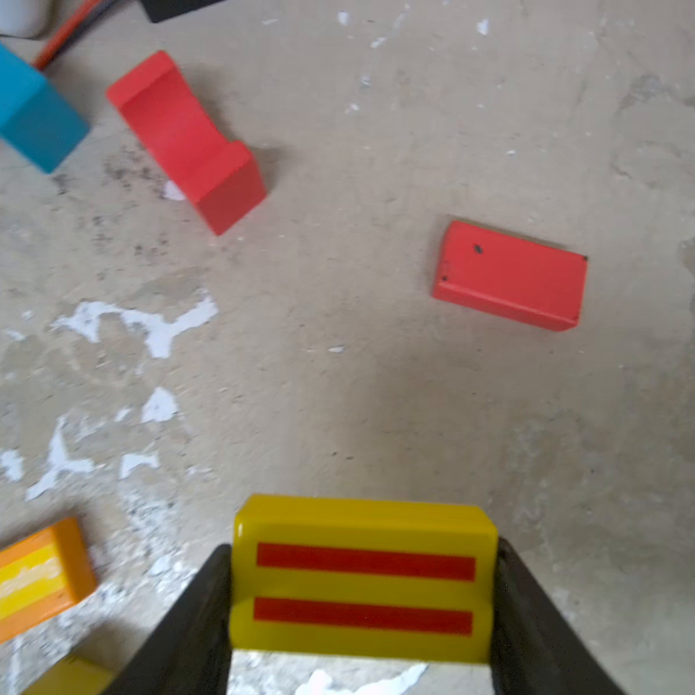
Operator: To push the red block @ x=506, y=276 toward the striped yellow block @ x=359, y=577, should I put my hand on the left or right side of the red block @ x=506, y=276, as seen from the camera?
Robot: right
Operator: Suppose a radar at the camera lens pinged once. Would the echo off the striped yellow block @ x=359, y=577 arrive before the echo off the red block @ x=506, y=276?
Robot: yes
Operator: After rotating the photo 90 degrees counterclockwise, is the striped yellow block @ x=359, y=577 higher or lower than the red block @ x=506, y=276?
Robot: lower
